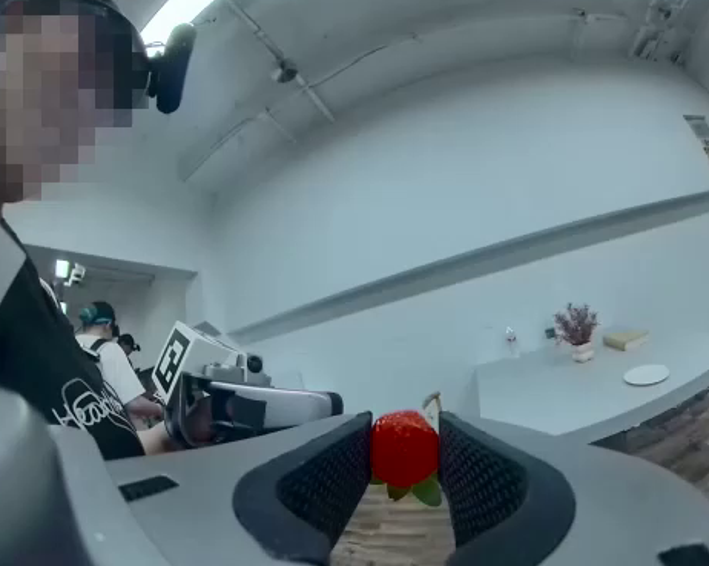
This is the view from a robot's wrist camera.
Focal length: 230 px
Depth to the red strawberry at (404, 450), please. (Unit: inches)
3.5 inches
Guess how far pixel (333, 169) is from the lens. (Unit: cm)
184.2 centimetres
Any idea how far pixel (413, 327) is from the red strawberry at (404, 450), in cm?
153.2 centimetres
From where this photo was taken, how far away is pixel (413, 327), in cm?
155.2 centimetres
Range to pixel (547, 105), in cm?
112.4 centimetres
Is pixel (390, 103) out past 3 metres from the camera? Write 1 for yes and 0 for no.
0
